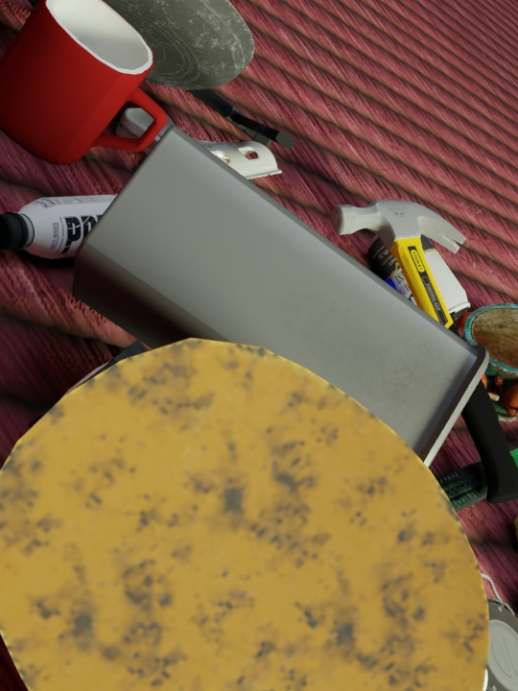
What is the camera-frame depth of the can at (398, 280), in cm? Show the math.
Opposite edges: (376, 238), (467, 310)
Real size parallel to the image plane: about 12.1 cm
Size in pixels = sqrt((467 - 376)^2 + (310 - 238)^2) = 116 px
Focal length: about 880 px
Distance from the camera = focal length * real size / size in pixels = 880 * 12.1 / 116 = 91.8 cm
